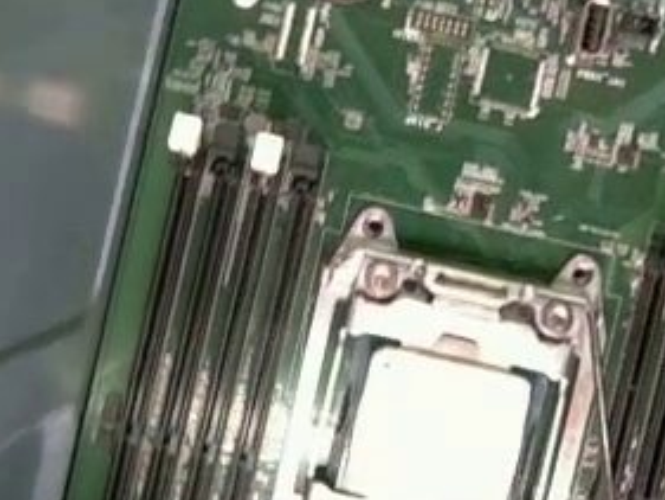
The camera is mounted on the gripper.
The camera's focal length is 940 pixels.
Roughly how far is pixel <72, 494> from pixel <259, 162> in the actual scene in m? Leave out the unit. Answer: 0.102
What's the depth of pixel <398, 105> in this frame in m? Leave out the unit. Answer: 0.243
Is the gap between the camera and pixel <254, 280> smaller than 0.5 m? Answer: Yes
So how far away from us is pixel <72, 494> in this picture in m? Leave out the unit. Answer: 0.255
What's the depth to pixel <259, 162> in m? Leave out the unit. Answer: 0.228
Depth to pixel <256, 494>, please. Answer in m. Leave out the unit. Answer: 0.252
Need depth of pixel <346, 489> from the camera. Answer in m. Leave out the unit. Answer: 0.245
